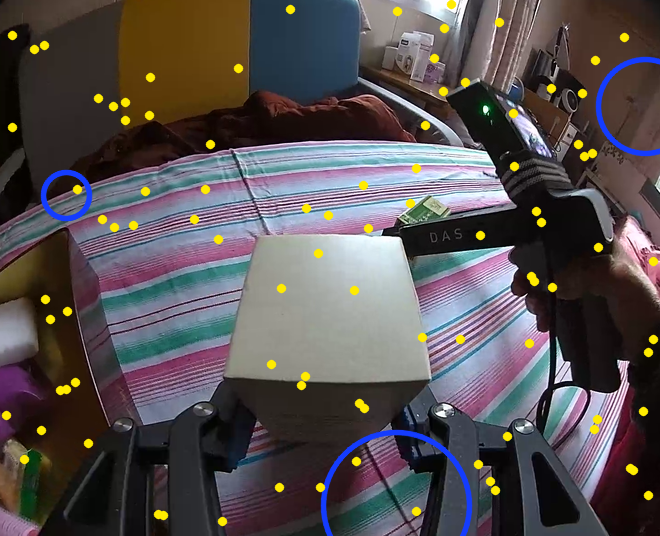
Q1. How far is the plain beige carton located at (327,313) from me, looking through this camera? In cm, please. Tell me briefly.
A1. 7 cm.

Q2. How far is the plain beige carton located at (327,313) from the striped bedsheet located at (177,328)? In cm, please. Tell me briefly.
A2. It's about 13 cm.

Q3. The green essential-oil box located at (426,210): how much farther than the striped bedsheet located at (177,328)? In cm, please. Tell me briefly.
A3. The green essential-oil box located at (426,210) is farther by 8 cm.

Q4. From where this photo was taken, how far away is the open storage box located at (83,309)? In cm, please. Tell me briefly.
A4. Its depth is about 11 cm.

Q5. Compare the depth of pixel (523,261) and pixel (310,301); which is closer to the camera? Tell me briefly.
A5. Going with pixel (310,301).

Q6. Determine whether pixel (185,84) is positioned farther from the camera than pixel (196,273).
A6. yes

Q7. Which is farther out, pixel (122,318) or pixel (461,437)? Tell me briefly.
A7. That's pixel (122,318).

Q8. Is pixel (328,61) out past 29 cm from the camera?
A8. yes

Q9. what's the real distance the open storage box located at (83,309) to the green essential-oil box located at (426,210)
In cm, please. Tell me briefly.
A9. 27 cm or so.

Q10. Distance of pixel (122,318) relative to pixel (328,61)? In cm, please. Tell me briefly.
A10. Around 90 cm, point to point.

